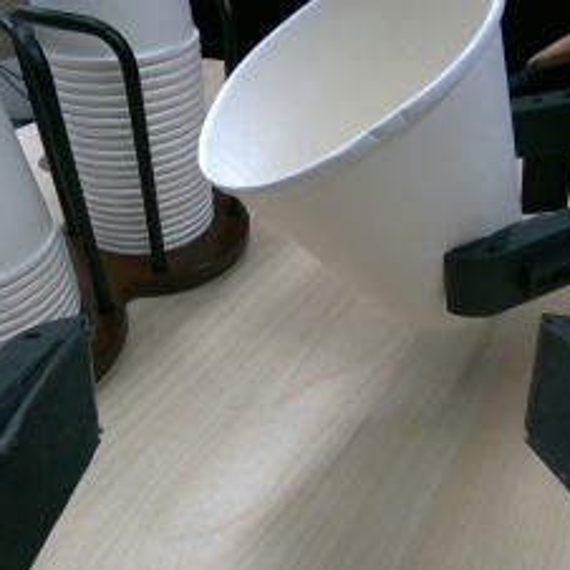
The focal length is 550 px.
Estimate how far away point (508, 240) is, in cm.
14.5
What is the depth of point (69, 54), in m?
0.224
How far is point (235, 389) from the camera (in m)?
0.232
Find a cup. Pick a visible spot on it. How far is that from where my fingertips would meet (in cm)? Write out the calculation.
Where the fingertips would meet: at (317, 340), depth ≈ 11.4 cm
Cup: at (356, 145), depth ≈ 11.7 cm
Forward = object depth - fingertip depth = 11.7 - 11.4 = 0.3 cm
Right of the fingertips ≈ 0.9 cm
Down from the fingertips ≈ -4.1 cm
Distance = √(forward² + right² + down²) = √(0.3² + 0.9² + (-4.1)²) = 4.2 cm
